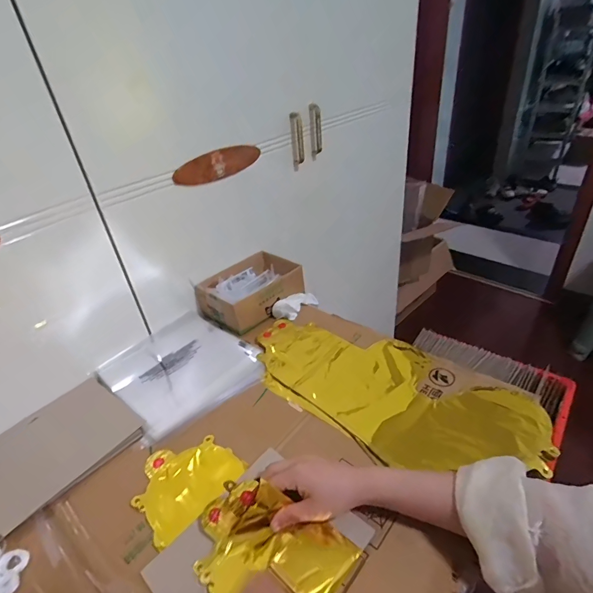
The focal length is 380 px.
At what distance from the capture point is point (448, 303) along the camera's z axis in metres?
2.01

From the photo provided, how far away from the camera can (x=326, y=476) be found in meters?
0.41

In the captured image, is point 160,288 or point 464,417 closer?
point 464,417

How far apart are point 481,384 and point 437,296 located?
4.977 feet

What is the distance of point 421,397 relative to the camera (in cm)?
55.0

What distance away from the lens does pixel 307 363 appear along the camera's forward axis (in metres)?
0.63

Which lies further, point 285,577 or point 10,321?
point 10,321

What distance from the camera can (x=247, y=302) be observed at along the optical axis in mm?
704

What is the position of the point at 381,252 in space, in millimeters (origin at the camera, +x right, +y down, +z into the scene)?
(312, -159, 1387)

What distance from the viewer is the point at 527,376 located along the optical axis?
91.6cm

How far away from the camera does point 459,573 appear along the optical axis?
37.2 cm

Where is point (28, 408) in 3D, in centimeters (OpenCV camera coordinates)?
(-44.3, 18.5, 61.7)

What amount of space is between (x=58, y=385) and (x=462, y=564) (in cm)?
65.2

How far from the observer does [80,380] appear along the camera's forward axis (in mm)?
669

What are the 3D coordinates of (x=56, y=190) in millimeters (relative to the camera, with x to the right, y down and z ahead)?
(-393, -174, 620)

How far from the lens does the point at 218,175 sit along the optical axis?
0.70 meters

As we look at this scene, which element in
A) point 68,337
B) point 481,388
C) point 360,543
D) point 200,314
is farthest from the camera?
point 200,314

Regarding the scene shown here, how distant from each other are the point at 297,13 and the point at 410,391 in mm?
685

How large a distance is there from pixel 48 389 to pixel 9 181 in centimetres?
34.5

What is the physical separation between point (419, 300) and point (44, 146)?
1730mm

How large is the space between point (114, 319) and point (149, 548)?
15.89 inches

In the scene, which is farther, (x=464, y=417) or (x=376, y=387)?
(x=376, y=387)

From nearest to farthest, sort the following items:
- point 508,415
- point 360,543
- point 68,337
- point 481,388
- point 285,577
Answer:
1. point 285,577
2. point 360,543
3. point 508,415
4. point 481,388
5. point 68,337
